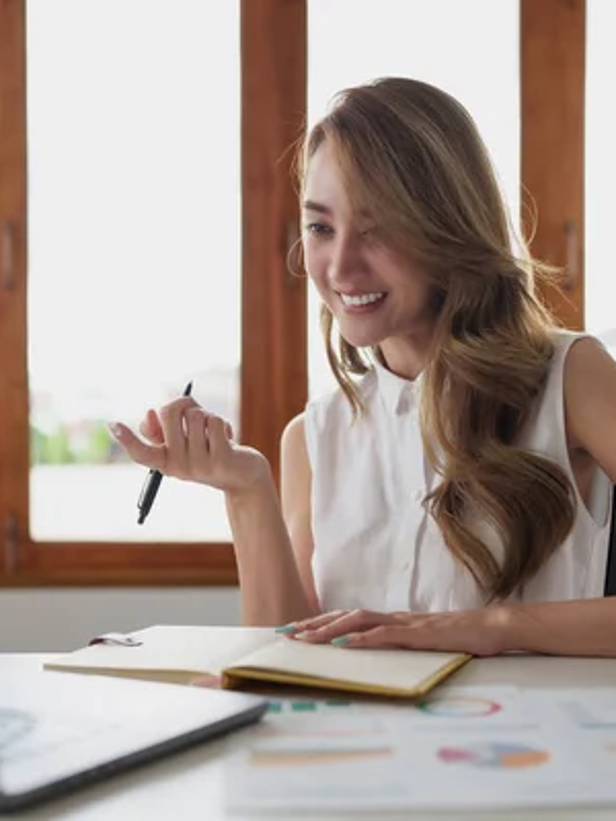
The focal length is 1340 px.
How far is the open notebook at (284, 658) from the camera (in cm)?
113.4
